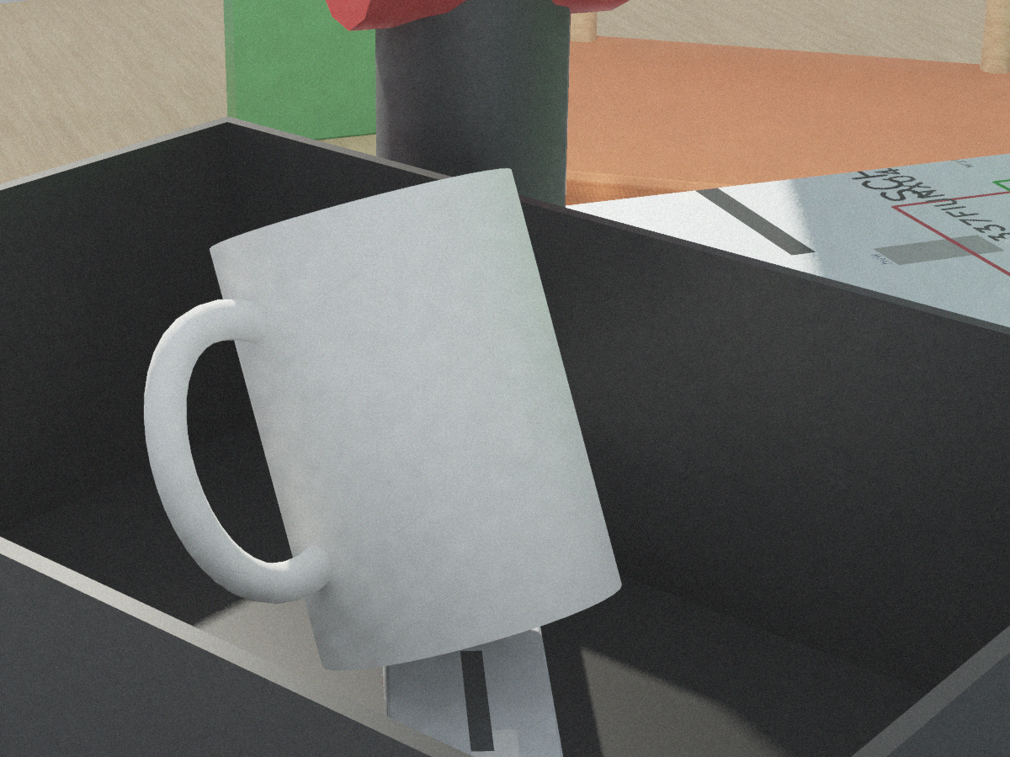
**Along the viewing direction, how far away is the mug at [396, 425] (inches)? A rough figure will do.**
21 inches

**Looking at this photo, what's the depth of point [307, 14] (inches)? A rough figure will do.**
126 inches

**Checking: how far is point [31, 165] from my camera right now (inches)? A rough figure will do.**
124 inches

